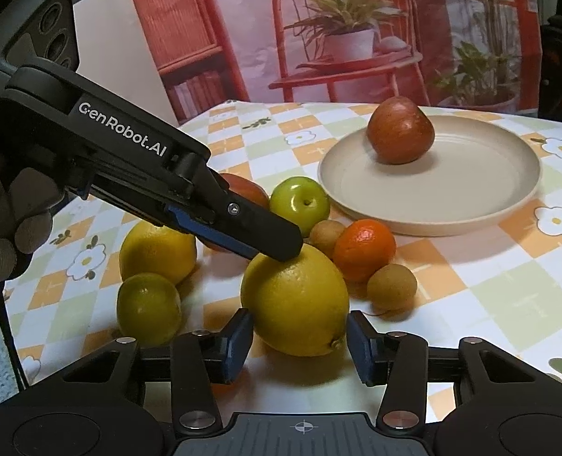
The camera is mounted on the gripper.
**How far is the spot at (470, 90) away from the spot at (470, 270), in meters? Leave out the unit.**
1.013

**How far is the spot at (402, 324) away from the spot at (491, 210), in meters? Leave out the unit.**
0.123

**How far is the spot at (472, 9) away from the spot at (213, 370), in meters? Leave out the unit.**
1.161

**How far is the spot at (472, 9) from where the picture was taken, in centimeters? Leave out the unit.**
78.2

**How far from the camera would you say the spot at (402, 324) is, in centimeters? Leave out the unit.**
18.2

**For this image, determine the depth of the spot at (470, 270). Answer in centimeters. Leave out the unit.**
19.5

